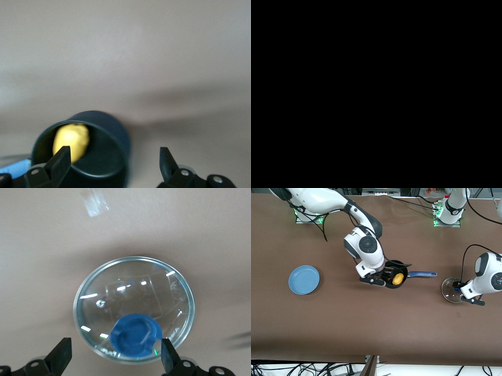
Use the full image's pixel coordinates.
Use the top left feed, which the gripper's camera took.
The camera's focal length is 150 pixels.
What's the camera depth reading for the pot at pixel (102, 164)?
Approximately 0.326 m.
Give me the range from the camera to pixel (229, 168).
Approximately 0.297 m.
Find the distance between pixel (156, 111) and the camera.
Approximately 0.299 m.
The pot at pixel (102, 164) to pixel (156, 111), how far?
Approximately 0.164 m.
Which is nearer to the camera, would you say: pixel (208, 104) or pixel (27, 97)?
Pixel (208, 104).
